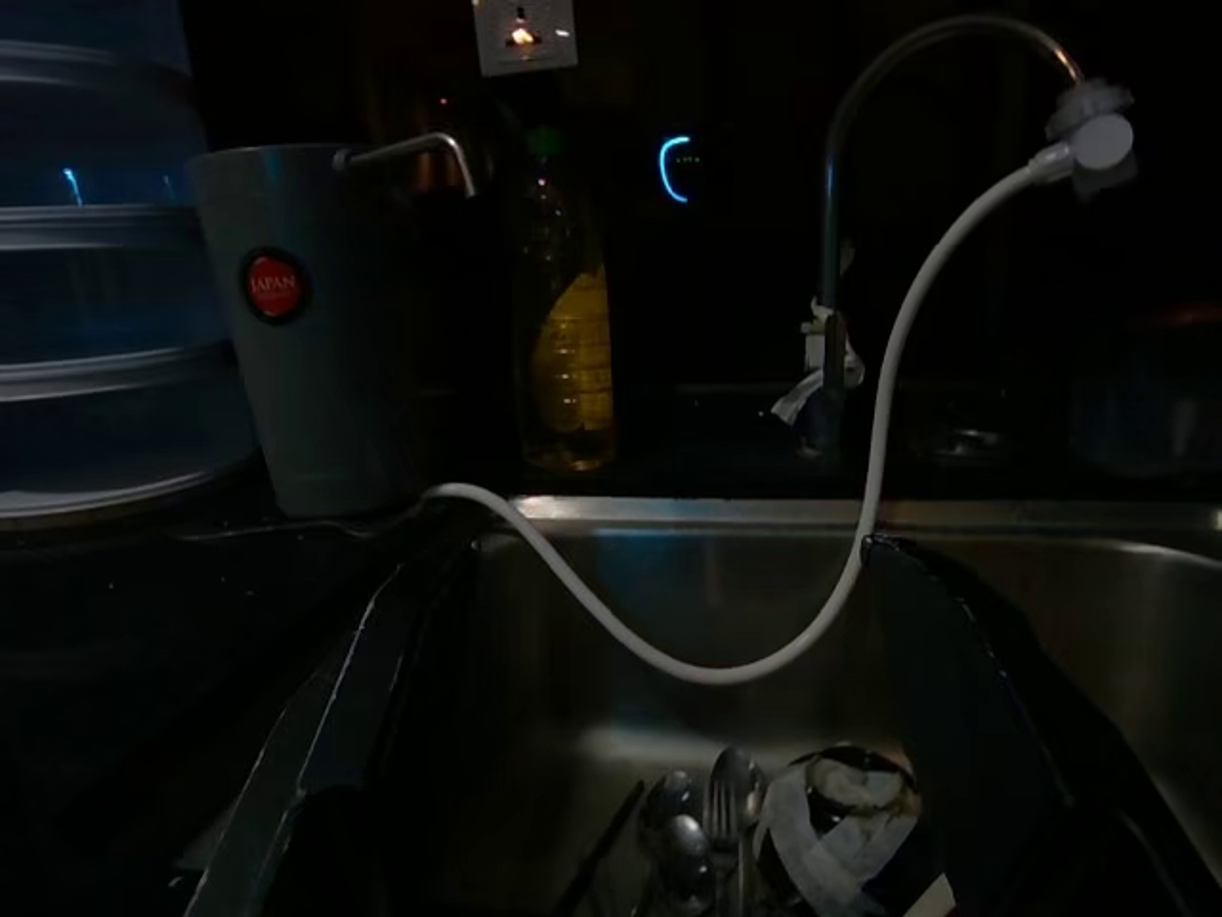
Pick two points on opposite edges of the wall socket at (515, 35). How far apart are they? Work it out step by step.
Physical size: about 7.8 cm
Opposite edges: (478, 39), (573, 31)
Size in pixels = sqrt((573 - 478)^2 + (39 - 31)^2) = 95 px
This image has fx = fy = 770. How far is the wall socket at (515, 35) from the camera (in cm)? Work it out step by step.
Depth = focal length * physical size / size in pixels = 770 * 7.8 / 95 = 63.2 cm
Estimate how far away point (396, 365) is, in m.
0.524
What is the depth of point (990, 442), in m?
0.579
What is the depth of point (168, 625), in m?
0.391
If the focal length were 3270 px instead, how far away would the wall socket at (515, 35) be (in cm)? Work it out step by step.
Depth = focal length * physical size / size in pixels = 3270 * 7.8 / 95 = 268.5 cm
